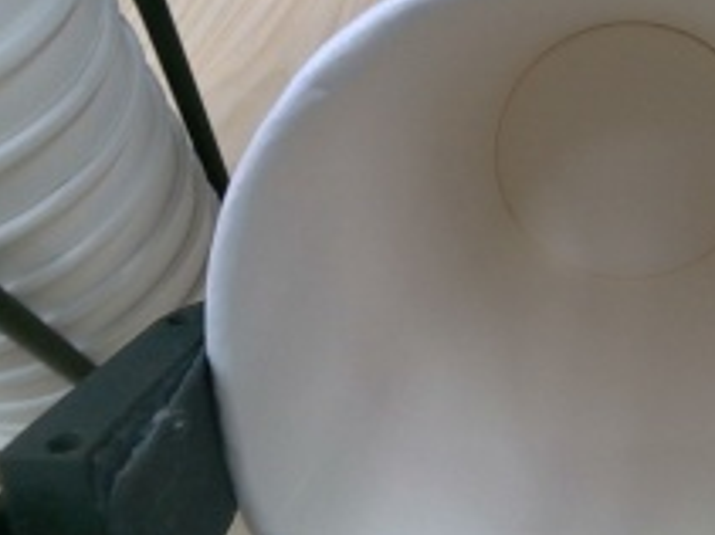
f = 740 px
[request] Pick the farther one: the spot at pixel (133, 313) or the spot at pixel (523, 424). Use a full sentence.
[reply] Of the spot at pixel (133, 313) and the spot at pixel (523, 424), the camera is farther from the spot at pixel (133, 313).
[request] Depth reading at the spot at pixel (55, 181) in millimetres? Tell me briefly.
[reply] The spot at pixel (55, 181) sits 147 millimetres from the camera.
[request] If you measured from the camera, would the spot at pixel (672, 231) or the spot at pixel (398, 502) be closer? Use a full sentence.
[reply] When the spot at pixel (672, 231) and the spot at pixel (398, 502) are compared by distance to the camera, the closer is the spot at pixel (398, 502).
